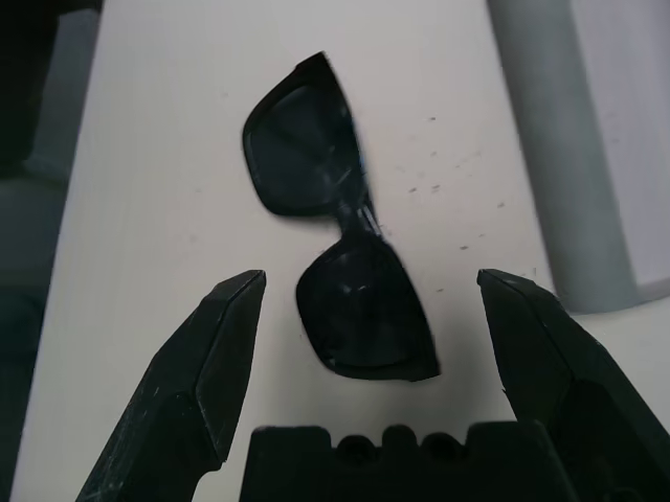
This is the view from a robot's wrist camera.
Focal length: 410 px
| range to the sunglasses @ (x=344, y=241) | 172mm |
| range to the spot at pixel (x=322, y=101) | 177mm |
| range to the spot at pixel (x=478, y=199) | 192mm |
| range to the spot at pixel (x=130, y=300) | 183mm |
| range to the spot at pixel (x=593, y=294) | 171mm |
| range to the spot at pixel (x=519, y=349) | 97mm |
